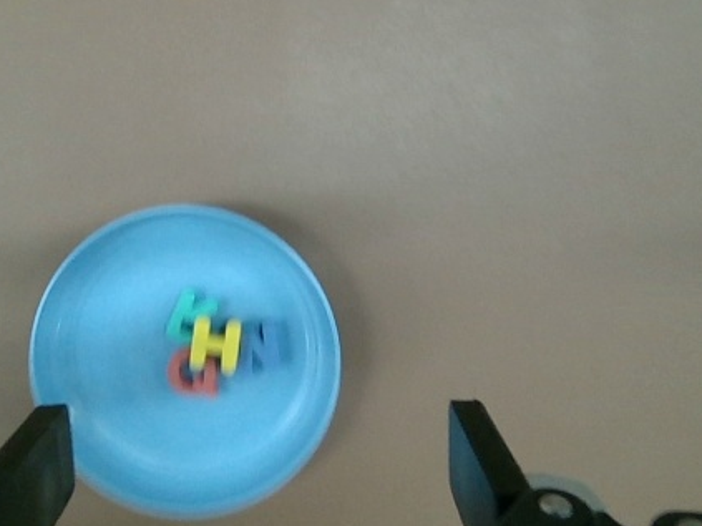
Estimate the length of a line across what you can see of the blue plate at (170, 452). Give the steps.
Actual size ≈ 19.9 cm
Edge pixels: (107, 226), (268, 494)
Size in the image = √((268 − 107)² + (494 − 226)²) = 313 px
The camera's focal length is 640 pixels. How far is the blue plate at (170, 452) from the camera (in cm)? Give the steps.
Depth = focal length × actual size / size in the image = 640 × 19.9 / 313 = 40.7 cm
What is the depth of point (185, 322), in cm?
42.5
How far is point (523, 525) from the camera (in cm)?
10.0
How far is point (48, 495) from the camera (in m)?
0.134
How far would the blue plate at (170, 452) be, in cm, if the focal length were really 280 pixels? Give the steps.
Depth = focal length × actual size / size in the image = 280 × 19.9 / 313 = 17.8 cm
